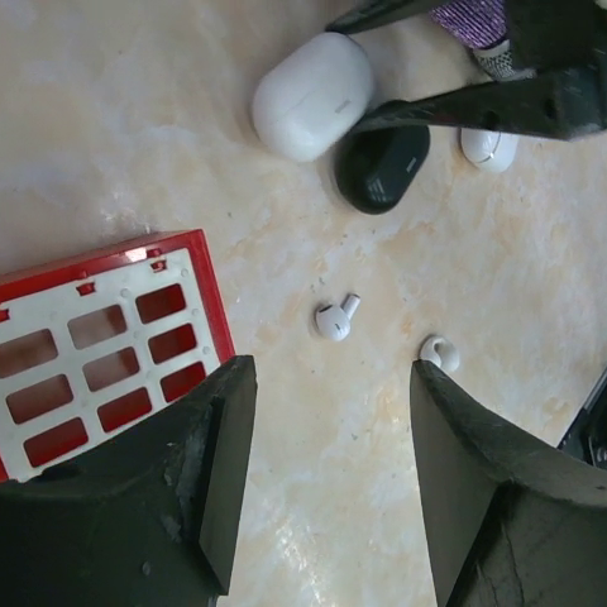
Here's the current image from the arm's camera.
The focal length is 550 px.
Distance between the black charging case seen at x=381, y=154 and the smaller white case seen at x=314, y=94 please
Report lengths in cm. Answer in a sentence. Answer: The actual distance between the black charging case seen at x=381, y=154 and the smaller white case seen at x=314, y=94 is close to 5.3 centimetres.
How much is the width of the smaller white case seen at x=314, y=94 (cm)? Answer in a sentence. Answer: The span of the smaller white case seen at x=314, y=94 from edge to edge is 3.8 centimetres.
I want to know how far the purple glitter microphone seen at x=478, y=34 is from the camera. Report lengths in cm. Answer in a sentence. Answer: Looking through the camera, the purple glitter microphone seen at x=478, y=34 is about 30.8 centimetres away.
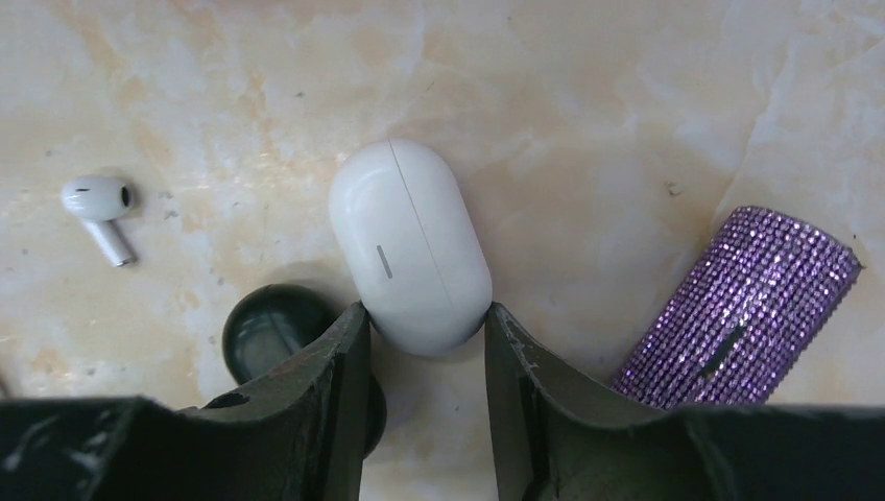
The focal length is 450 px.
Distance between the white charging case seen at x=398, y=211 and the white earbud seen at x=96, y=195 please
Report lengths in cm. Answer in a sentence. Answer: The actual distance between the white charging case seen at x=398, y=211 and the white earbud seen at x=96, y=195 is close to 10.0 centimetres.
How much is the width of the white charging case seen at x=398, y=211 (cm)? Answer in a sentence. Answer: The span of the white charging case seen at x=398, y=211 from edge to edge is 3.7 centimetres.
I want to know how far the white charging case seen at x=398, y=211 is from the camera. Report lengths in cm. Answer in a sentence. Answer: Looking through the camera, the white charging case seen at x=398, y=211 is about 12.7 centimetres away.
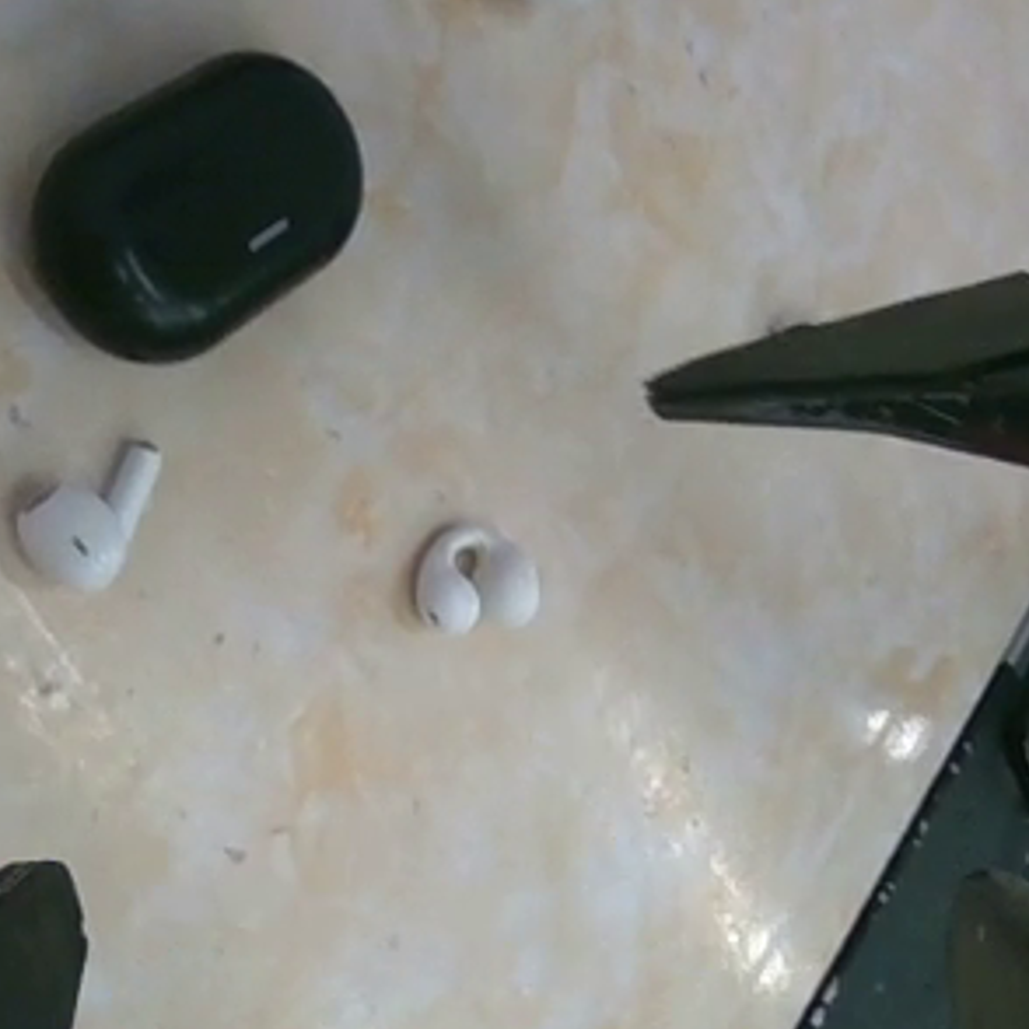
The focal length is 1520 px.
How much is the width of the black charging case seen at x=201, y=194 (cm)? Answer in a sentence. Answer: The span of the black charging case seen at x=201, y=194 from edge to edge is 3.7 centimetres.
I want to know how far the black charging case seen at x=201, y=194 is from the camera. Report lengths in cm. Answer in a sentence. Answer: Looking through the camera, the black charging case seen at x=201, y=194 is about 24.5 centimetres away.
